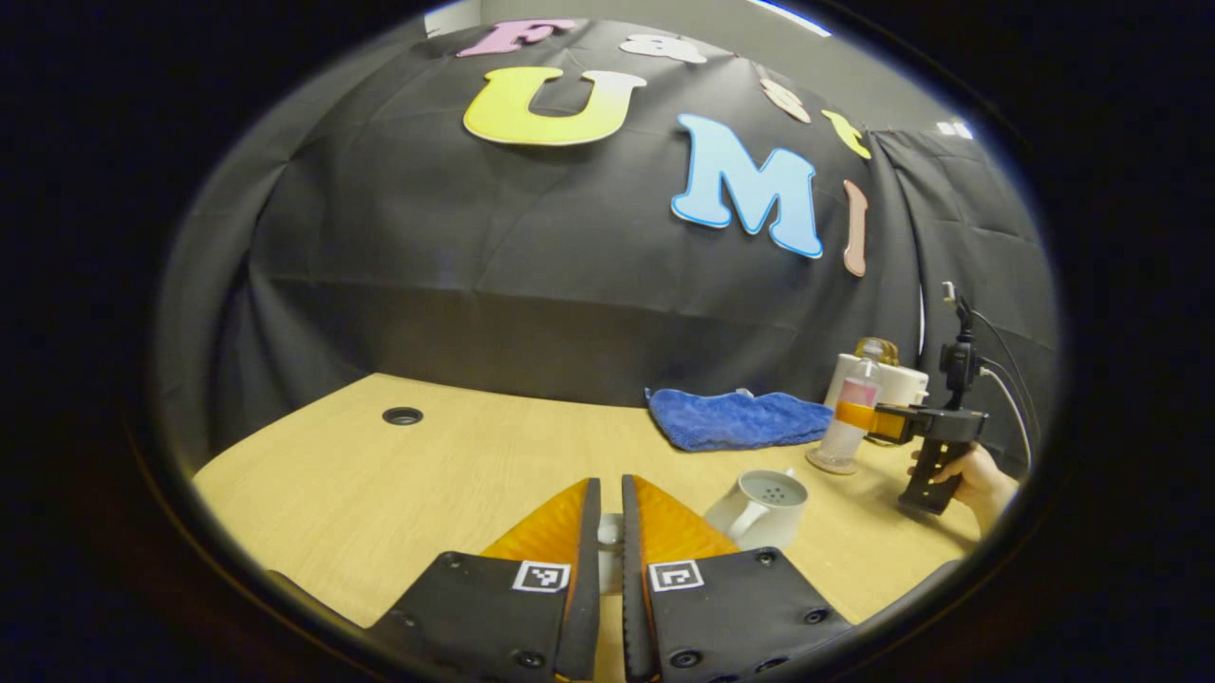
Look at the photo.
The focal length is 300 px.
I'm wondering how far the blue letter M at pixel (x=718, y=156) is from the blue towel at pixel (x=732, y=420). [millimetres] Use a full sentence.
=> Taking depth into account, the blue towel at pixel (x=732, y=420) and the blue letter M at pixel (x=718, y=156) are 588 millimeters apart.
